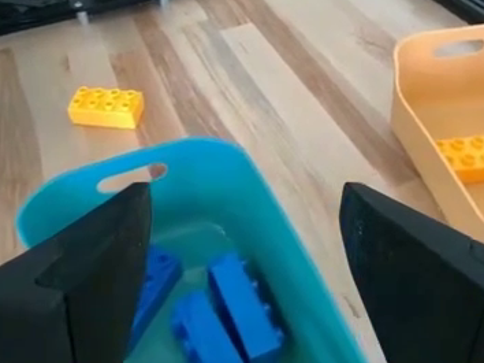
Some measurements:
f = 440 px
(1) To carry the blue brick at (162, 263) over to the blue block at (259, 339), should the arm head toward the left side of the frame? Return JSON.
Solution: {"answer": "no"}
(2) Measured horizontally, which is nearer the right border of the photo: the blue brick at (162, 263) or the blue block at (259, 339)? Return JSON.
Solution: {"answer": "the blue block"}
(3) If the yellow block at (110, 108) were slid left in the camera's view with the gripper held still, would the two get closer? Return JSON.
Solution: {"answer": "no"}
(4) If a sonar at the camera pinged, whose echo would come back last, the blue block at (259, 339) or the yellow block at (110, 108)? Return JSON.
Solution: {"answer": "the yellow block"}
